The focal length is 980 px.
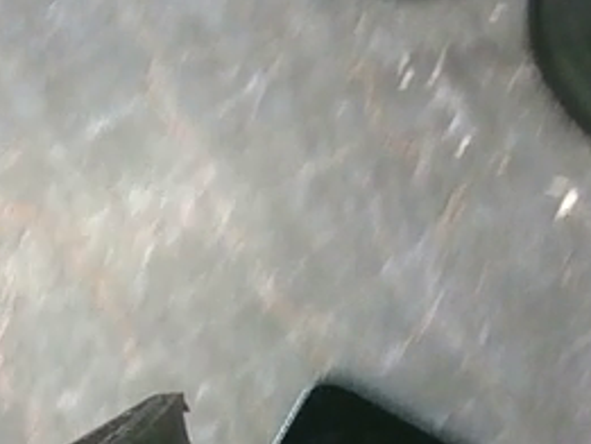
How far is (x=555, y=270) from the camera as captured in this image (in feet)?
1.100

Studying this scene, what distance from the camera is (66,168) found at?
1.135 ft

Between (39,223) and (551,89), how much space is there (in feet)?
0.594

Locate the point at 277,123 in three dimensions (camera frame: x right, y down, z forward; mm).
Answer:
(-4, -33, 349)

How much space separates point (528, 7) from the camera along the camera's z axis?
1.166ft

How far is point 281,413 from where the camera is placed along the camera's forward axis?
32.5 centimetres

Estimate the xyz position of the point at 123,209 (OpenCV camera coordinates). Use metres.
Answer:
(-0.055, -0.003, 0.342)

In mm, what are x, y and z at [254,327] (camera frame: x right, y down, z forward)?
(-12, 36, 332)

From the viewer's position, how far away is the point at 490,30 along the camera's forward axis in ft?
1.172

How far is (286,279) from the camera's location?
0.336 meters

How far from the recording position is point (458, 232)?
0.339 metres

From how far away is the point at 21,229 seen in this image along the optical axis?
1.119 ft

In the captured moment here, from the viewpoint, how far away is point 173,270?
337 mm
